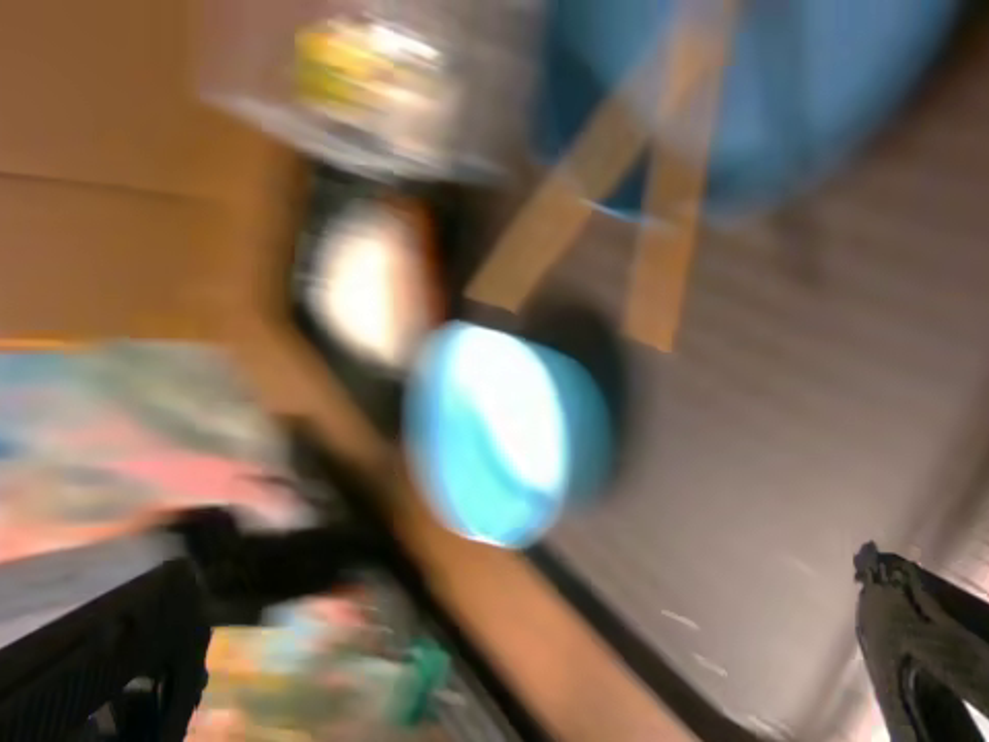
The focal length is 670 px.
The bowl seen at (505, 433) lies to the gripper's left.
Along where the gripper points, the separation between its tips and the bowl seen at (505, 433) is 30.1 cm.
